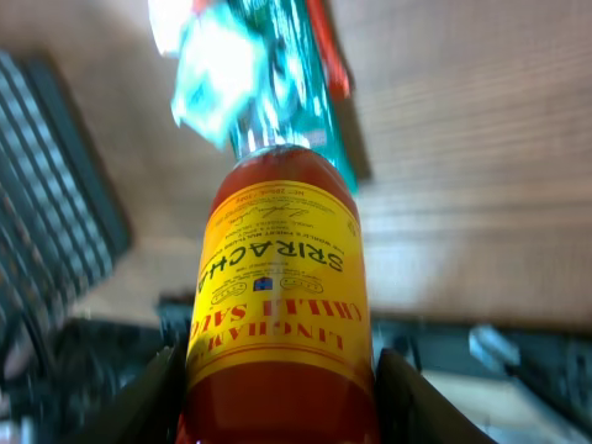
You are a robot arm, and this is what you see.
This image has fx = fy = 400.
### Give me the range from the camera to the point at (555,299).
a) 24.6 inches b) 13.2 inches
b)

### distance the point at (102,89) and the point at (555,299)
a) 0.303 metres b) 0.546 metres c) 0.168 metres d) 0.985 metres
b)

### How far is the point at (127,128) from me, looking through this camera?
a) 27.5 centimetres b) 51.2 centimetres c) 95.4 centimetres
b)

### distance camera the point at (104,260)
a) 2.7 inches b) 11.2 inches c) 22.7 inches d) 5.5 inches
c)

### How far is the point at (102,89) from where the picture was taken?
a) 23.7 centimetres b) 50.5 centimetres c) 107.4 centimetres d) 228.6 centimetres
b)

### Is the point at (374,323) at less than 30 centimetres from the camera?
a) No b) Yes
a)

